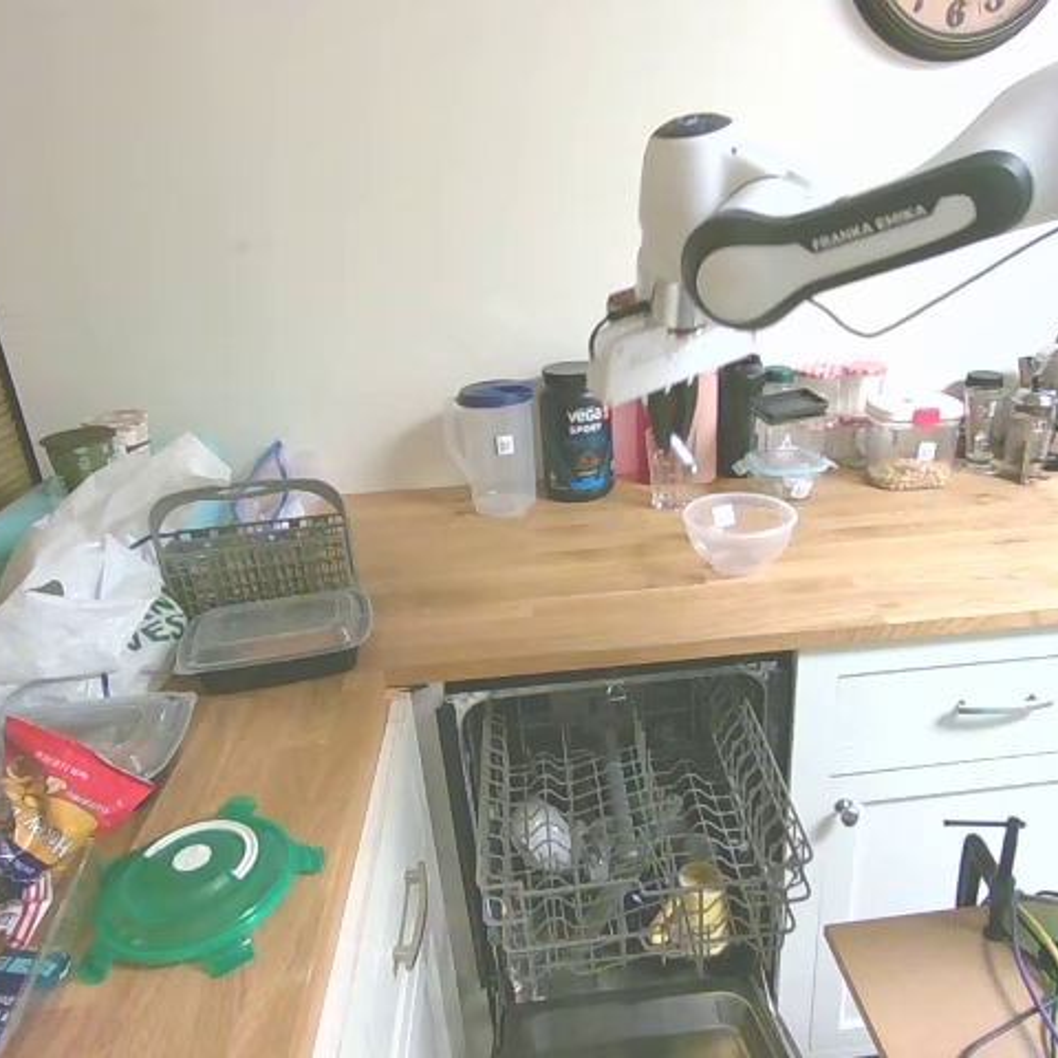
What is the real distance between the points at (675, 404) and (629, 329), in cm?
12.9
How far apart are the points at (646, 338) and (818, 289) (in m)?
0.214
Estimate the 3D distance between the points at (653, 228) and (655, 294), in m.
0.065
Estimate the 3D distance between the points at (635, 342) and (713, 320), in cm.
13.9
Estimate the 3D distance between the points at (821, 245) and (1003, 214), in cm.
12.6
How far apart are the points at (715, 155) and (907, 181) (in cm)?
18.6
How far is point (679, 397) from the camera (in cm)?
96.1
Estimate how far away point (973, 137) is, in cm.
61.9
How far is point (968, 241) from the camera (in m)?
0.635
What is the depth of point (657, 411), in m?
0.969
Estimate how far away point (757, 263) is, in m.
0.691
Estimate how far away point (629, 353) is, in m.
0.869
